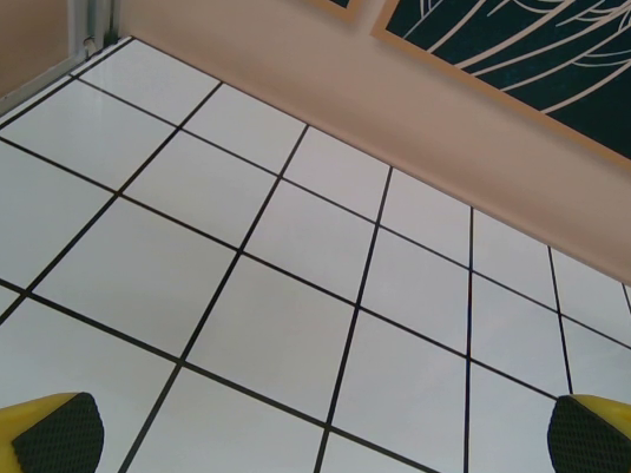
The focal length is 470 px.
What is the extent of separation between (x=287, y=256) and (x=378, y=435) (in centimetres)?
14.8

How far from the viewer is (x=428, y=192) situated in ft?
1.634

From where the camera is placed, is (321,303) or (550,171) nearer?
(321,303)

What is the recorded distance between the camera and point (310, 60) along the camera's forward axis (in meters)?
0.479

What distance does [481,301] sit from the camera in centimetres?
41.9

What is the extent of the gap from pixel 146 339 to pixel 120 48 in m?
0.318

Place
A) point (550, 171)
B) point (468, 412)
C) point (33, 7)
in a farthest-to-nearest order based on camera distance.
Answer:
point (550, 171), point (33, 7), point (468, 412)

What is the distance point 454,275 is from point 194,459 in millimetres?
277

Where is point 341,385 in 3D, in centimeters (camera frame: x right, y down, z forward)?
(1.8, 10.0, 31.3)

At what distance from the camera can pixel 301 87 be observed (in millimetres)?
499

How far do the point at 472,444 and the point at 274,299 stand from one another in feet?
0.565

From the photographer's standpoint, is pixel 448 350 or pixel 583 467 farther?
pixel 448 350

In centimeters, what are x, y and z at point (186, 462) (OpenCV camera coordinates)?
(-6.9, 12.2, 24.8)

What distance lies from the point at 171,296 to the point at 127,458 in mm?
103

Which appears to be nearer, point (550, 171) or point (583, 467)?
point (583, 467)

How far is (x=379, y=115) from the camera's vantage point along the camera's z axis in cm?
50.0

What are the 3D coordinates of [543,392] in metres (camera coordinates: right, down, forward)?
(0.187, 0.128, 0.376)

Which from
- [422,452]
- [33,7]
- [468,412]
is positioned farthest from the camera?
[33,7]

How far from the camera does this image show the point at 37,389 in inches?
9.64

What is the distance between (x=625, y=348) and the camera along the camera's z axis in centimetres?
45.2

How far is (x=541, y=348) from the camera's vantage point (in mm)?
408

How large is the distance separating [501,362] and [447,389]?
0.068 meters

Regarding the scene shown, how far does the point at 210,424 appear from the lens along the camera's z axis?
266 millimetres
